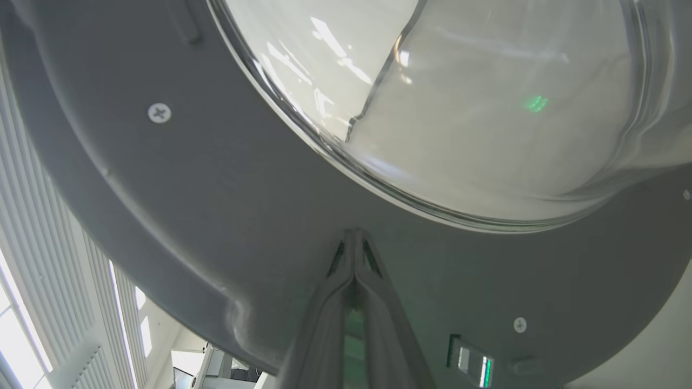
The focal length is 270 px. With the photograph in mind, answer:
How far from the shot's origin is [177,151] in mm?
85

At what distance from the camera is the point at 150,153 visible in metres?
0.086
